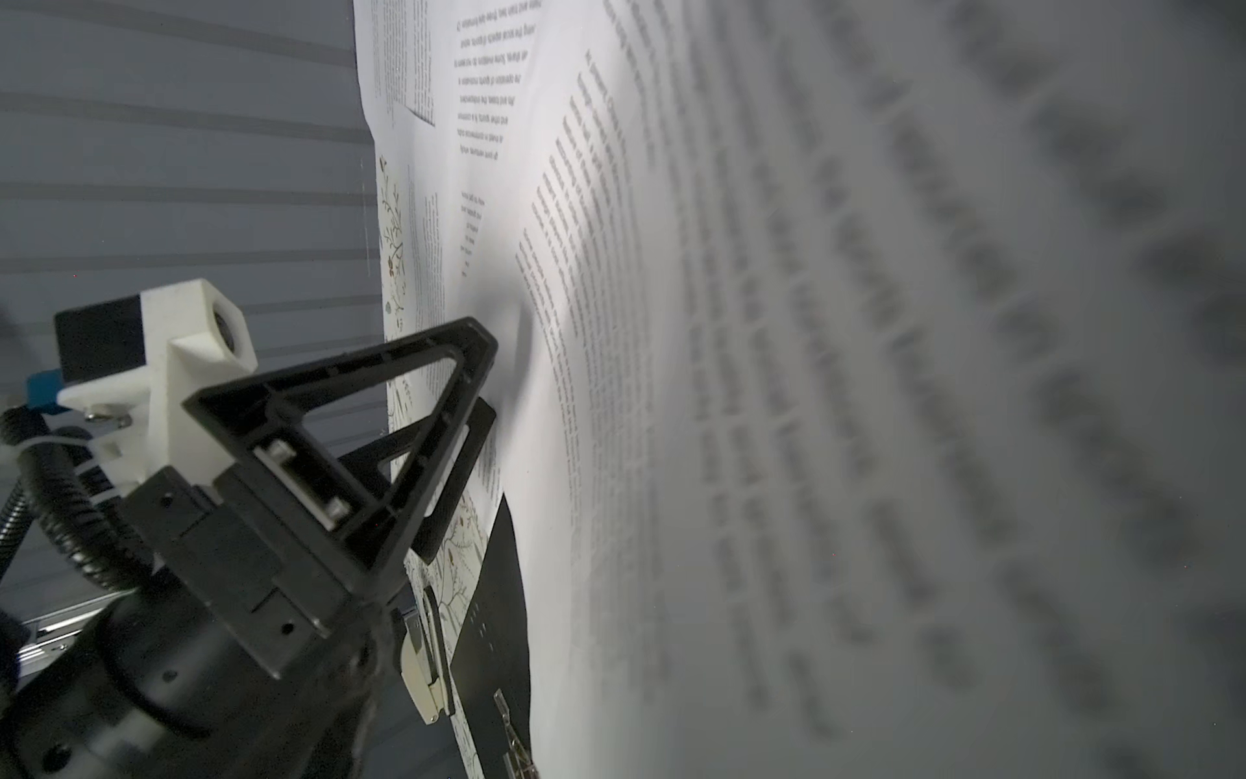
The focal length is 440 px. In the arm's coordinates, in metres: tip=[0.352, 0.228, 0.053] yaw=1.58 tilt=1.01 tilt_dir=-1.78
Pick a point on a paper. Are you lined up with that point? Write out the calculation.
Paper: at (841, 250)
Spot straight below the gripper: (720, 560)
Error right in the image ≈ 0.022 m
Error up in the image ≈ 0.074 m
Image right, in the arm's axes = (cos(yaw), sin(yaw)) = (cos(1.58), sin(1.58)) = (-0.009, 1.000)
Image up, in the arm's axes = (-sin(yaw), cos(yaw)) = (-1.000, -0.009)
Move = error right * image right + error up * image up = 0.022 * (-0.009, 1.000) + 0.074 * (-1.000, -0.009) = (-0.074, 0.021) m
New position = tip + move = (0.352, 0.228) + (-0.074, 0.021) = (0.278, 0.249) m
Length of the move = sqrt((-0.074)^2 + 0.021^2) = 0.077 m
Lined up (within 0.02 m)? 0.077 >= 0.02, so no
